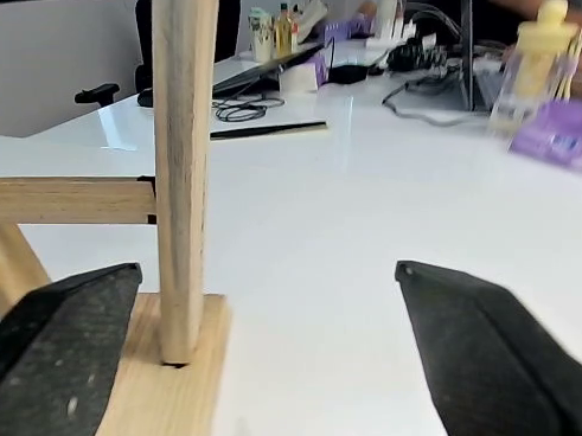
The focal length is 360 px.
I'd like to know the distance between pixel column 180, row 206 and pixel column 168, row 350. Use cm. 9.4
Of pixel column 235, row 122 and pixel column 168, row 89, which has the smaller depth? pixel column 168, row 89
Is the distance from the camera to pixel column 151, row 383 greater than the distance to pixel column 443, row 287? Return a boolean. True
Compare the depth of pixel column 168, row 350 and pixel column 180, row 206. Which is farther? pixel column 168, row 350
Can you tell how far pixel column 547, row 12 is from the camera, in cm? 51.6
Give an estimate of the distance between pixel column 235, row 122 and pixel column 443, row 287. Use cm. 67.3
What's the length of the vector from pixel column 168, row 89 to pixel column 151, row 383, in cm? 16.2
